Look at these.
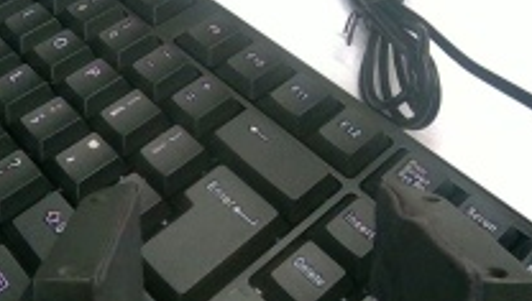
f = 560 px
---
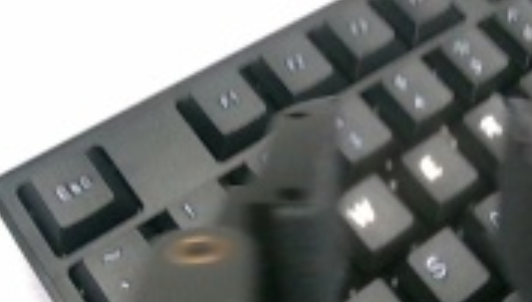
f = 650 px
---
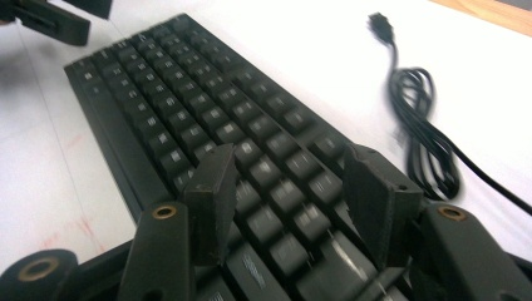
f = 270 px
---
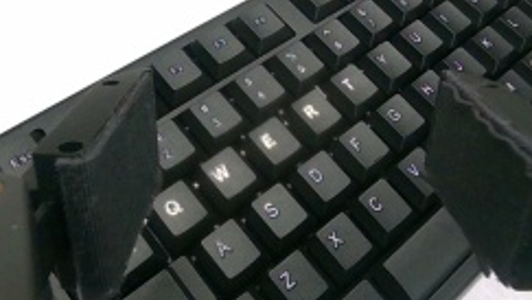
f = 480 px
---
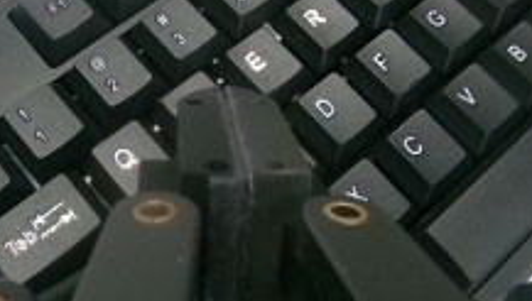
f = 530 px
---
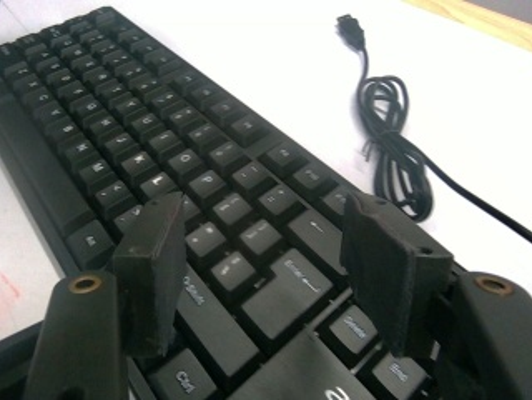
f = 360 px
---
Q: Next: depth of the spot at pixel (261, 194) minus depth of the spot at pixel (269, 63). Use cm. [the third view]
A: approx. -10.0 cm
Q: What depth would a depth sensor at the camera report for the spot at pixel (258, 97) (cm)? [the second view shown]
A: approx. 15.1 cm
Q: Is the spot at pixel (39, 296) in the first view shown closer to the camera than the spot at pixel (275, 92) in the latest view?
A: yes
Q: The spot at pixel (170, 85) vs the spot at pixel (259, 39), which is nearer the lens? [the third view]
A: the spot at pixel (170, 85)
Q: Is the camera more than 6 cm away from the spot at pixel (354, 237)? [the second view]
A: yes
